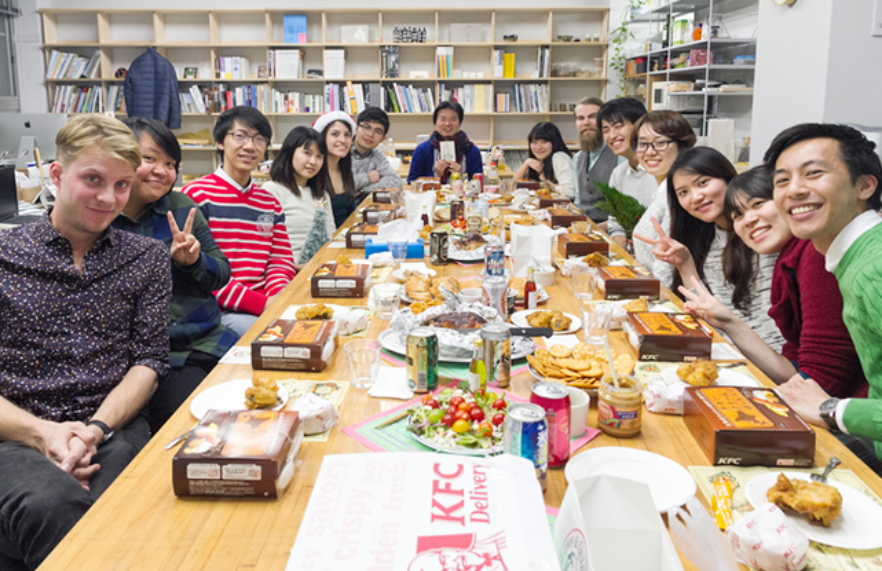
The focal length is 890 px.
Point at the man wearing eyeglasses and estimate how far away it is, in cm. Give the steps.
Position in the image: (244, 219)
Edge pixels: (233, 109), (252, 324)
Size in pixels = sqrt((252 - 233)**2 + (324 - 109)**2) = 216 px
Real size ~ 66.4 cm
Distance from the camera = focal length * real size / size in pixels = 890 * 66.4 / 216 = 273.6 cm
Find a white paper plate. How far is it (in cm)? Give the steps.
Position in the image: (636, 469)
Edge pixels: (570, 458), (696, 489)
Size in pixels = sqrt((696 - 570)**2 + (489 - 458)**2) = 130 px
Real size ~ 19.5 cm
Distance from the camera = focal length * real size / size in pixels = 890 * 19.5 / 130 = 133.5 cm
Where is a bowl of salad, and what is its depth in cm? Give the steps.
Position in the image: (460, 421)
Edge pixels: (407, 420), (504, 423)
Size in pixels = sqrt((504 - 407)**2 + (423 - 420)**2) = 97 px
Real size ~ 15.3 cm
Distance from the camera = focal length * real size / size in pixels = 890 * 15.3 / 97 = 140.4 cm
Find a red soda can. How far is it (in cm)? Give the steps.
Position in the image: (555, 418)
Edge pixels: (546, 381), (562, 465)
Size in pixels = sqrt((562 - 546)**2 + (465 - 381)**2) = 86 px
Real size ~ 12.8 cm
Distance from the camera = focal length * real size / size in pixels = 890 * 12.8 / 86 = 132.5 cm
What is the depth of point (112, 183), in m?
1.807
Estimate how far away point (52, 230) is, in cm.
180.3
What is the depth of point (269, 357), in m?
1.710
